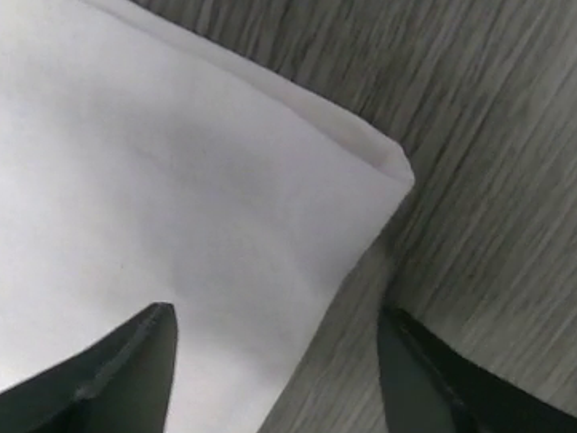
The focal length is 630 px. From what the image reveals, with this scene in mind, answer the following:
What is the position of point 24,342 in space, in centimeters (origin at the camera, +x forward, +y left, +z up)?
(17.7, 7.6, -3.6)

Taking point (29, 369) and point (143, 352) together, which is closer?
point (143, 352)

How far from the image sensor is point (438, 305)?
0.144 meters

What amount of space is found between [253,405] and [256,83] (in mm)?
89

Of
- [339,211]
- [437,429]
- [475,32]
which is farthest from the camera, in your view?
[339,211]

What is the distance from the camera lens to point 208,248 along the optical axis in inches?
5.90

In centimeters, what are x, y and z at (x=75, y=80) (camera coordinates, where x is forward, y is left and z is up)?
(13.7, 4.6, 2.9)

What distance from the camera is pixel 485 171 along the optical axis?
0.419ft

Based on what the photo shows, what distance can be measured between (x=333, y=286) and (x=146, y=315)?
44 millimetres

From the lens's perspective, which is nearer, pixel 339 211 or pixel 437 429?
pixel 437 429

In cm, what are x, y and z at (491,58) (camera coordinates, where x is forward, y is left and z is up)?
(11.8, -3.8, 2.9)

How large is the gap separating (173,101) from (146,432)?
6.8 cm

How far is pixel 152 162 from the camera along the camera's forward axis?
0.142 meters

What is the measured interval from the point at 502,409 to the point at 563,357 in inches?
2.63

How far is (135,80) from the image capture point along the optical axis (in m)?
0.134

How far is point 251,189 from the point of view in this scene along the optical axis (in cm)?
14.1

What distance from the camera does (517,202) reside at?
0.423 feet

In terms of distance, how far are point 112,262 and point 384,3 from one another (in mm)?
89

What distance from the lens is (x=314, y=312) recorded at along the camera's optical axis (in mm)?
153

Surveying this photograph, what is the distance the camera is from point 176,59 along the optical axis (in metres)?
0.130

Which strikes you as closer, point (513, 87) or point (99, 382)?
point (99, 382)

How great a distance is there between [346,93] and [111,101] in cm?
5.1

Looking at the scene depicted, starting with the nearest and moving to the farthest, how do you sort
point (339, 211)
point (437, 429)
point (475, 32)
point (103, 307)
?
point (437, 429)
point (475, 32)
point (339, 211)
point (103, 307)
